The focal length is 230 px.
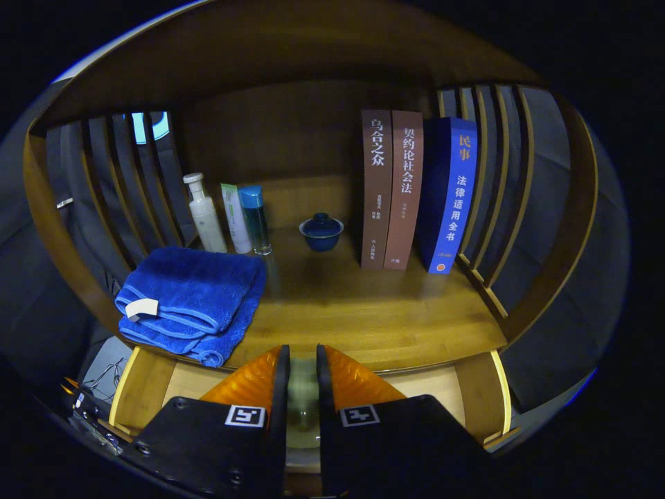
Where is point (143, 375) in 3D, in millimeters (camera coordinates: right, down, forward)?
(-267, 211, 187)

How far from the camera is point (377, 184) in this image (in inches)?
10.91

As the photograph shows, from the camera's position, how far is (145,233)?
0.278 metres

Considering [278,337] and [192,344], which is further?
[278,337]

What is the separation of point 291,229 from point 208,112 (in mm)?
348

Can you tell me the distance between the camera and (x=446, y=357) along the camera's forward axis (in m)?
0.201

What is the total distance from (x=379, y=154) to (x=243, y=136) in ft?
0.935

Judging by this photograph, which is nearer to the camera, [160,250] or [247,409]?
[247,409]

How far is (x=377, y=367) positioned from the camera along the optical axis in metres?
0.200

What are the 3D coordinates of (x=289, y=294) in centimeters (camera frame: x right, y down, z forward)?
(-5.8, 7.1, 30.3)

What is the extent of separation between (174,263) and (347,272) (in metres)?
0.255

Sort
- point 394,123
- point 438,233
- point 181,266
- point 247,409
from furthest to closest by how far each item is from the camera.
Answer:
1. point 438,233
2. point 181,266
3. point 394,123
4. point 247,409

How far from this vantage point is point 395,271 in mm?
345

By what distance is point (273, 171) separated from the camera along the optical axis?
420 mm

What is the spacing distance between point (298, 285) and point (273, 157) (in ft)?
0.946

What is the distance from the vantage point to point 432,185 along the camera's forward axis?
11.67 inches

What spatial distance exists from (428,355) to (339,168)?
38.8cm

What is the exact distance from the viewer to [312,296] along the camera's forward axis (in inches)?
11.78

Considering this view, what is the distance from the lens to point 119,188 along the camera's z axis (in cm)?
20.6

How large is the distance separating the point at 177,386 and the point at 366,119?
0.534 m

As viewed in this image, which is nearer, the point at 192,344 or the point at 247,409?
the point at 247,409

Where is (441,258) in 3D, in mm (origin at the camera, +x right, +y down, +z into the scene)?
(168, 13, 319)

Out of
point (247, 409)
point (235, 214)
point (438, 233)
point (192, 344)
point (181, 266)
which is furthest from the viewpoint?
point (235, 214)
